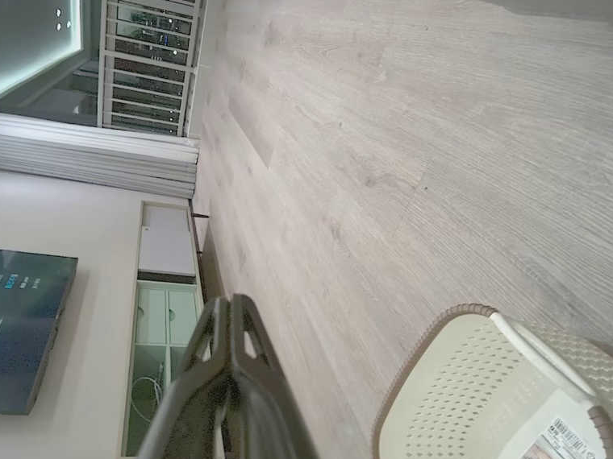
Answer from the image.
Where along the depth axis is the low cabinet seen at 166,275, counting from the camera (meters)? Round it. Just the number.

2.1

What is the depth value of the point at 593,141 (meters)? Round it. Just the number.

0.5

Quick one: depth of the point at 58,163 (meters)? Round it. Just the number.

3.5

